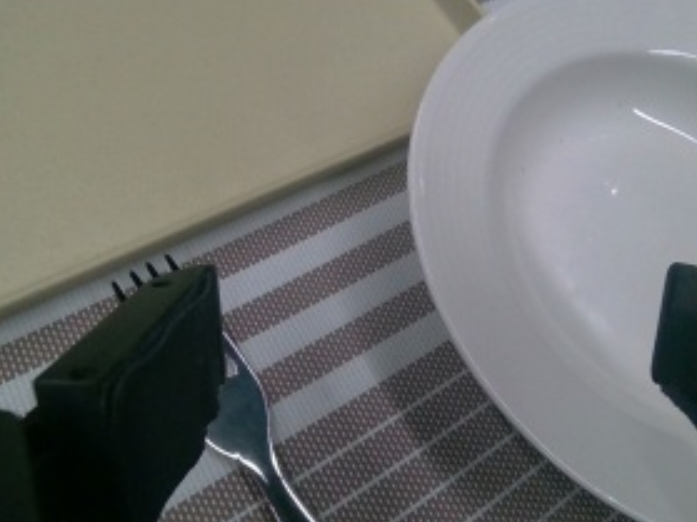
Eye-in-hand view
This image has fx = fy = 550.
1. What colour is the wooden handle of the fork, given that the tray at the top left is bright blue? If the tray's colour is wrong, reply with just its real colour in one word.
Beige
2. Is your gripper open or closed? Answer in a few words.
It is open.
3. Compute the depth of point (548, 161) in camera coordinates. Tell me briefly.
Looks like 21.0 centimetres.
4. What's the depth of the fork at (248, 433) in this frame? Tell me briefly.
Estimated at 16.9 centimetres.
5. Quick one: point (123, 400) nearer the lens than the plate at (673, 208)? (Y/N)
Y.
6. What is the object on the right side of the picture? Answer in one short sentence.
It is a white plate with a wide rim.
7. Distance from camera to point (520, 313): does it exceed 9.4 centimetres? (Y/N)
Y.
